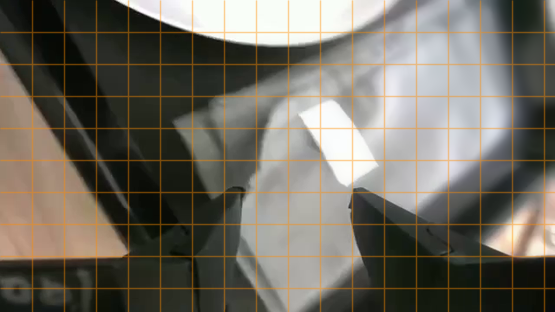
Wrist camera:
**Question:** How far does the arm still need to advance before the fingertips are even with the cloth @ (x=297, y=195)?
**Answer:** Approximately 0.050 m.

